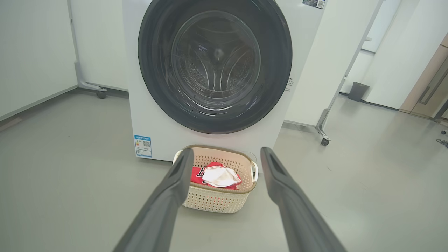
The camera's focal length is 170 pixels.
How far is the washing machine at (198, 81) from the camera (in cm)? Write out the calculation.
Physical span ≈ 56.5 cm
Edge pixels: (127, 81), (297, 81)
Span in pixels = 297 − 127 = 170 px
Depth = focal length × physical span ÷ span in pixels = 170 × 56.5 ÷ 170 = 56.5 cm
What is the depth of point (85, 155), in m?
0.692
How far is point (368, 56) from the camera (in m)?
2.526
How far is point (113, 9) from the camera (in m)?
0.897
